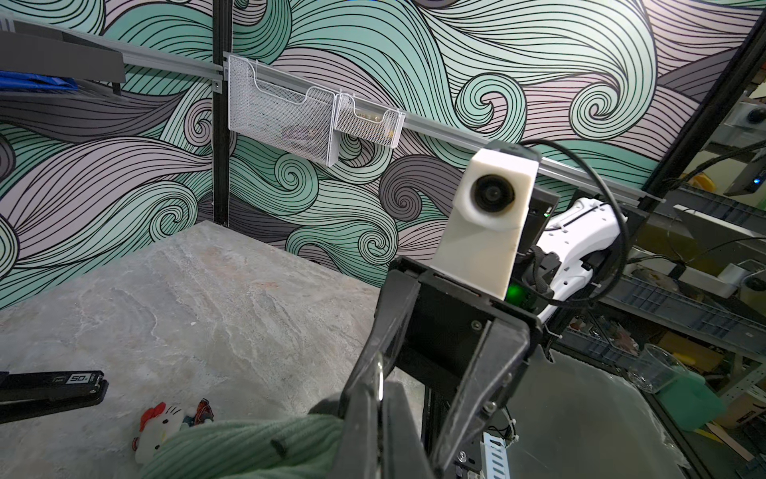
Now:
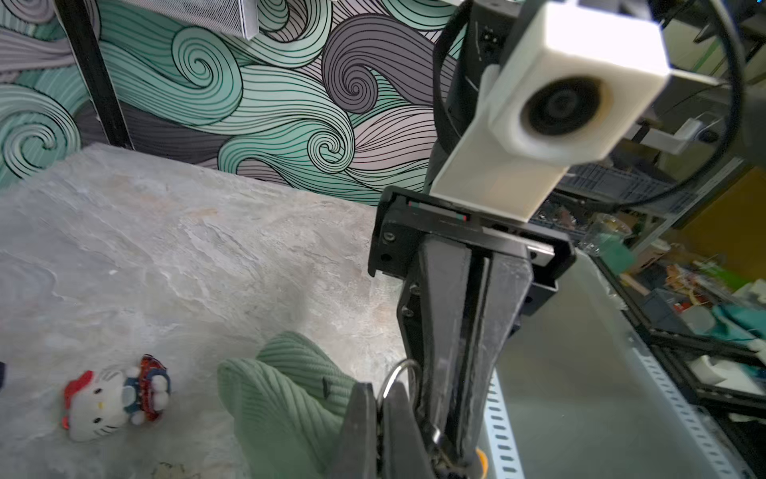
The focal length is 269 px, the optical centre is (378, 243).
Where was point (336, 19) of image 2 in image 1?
[395, 156]
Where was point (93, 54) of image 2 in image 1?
[224, 165]
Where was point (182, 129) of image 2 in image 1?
[266, 217]
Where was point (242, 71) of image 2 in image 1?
[320, 182]
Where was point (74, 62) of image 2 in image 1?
[211, 168]
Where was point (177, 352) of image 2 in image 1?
[223, 403]
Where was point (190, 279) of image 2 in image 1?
[246, 340]
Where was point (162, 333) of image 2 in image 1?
[216, 383]
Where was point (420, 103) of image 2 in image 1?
hidden
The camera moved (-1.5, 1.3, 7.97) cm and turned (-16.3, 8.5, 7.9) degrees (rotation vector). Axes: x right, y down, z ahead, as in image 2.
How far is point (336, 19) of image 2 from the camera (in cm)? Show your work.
In image 1: (395, 156)
Lens distortion: small, but non-square pixels can throw off triangulation
Depth ~ 50.8 cm
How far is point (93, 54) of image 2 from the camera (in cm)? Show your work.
In image 1: (224, 165)
Lens distortion: small, but non-square pixels can throw off triangulation
Depth ~ 54.3 cm
